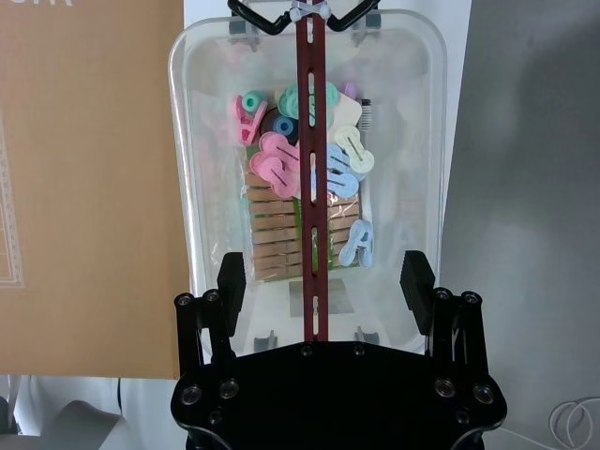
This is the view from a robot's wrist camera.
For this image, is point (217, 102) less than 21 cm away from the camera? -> no
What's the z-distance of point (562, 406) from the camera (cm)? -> 118.5 cm
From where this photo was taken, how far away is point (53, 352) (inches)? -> 19.8 in
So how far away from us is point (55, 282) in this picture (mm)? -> 480 mm
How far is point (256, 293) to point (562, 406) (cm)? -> 129.9 cm
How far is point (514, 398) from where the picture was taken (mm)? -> 1200 mm
